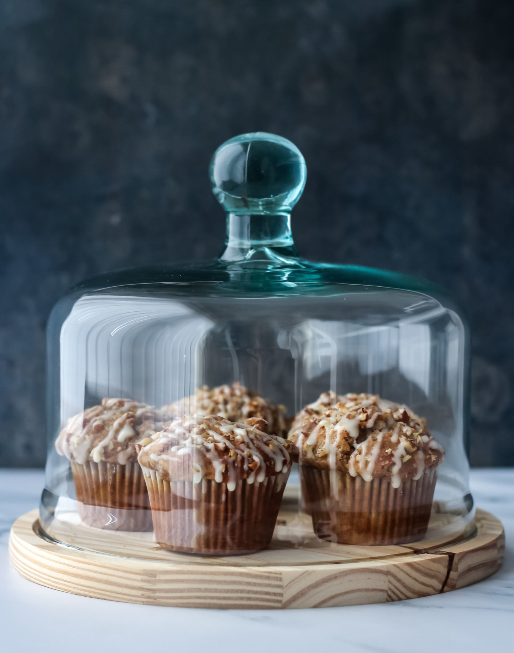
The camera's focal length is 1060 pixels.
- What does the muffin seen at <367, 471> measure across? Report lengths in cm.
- 8.2 cm
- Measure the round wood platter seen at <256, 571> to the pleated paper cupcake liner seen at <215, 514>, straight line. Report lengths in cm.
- 4.4 cm
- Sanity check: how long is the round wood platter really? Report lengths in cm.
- 23.9 cm
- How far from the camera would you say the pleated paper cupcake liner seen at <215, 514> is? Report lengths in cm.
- 53.7 cm
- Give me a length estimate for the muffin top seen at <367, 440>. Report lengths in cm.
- 8.1 cm
